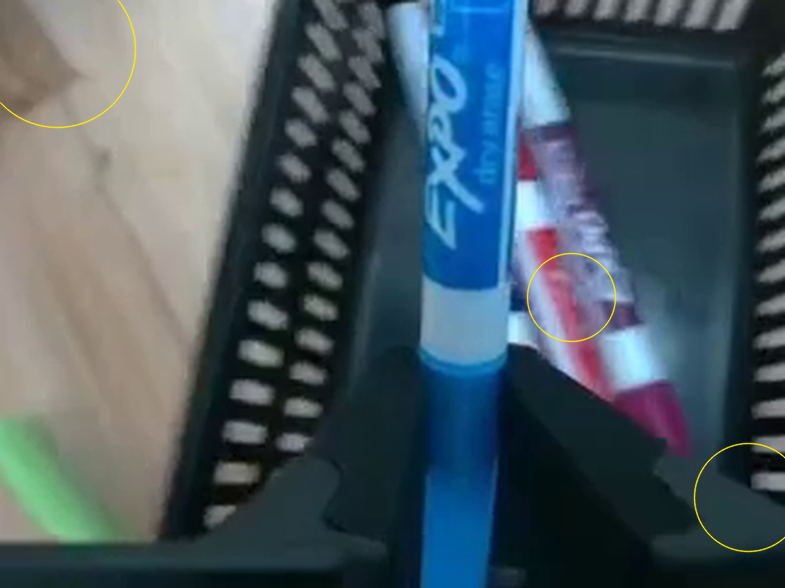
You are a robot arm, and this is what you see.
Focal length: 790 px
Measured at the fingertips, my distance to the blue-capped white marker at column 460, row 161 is 3.6cm.
